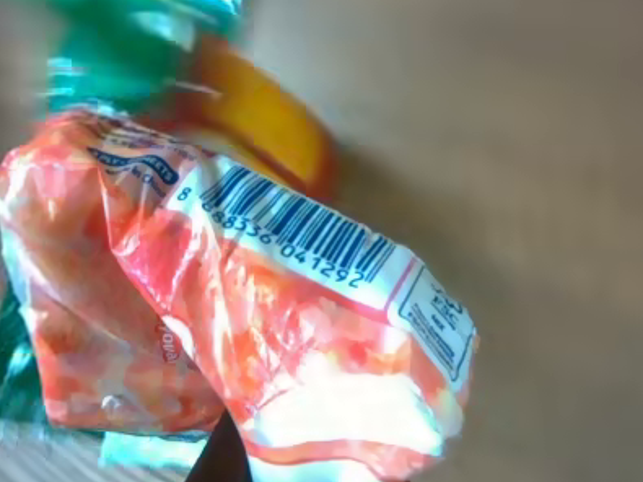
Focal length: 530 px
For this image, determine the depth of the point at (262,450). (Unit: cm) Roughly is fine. I'd estimate 6 cm.
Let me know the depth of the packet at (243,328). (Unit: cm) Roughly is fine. It's about 7 cm away.
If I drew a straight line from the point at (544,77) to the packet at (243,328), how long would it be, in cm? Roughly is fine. The distance is about 25 cm.
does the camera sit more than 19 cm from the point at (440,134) Yes.
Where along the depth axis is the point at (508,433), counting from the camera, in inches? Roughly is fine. I'd say 10 in.
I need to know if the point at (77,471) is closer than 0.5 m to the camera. Yes.
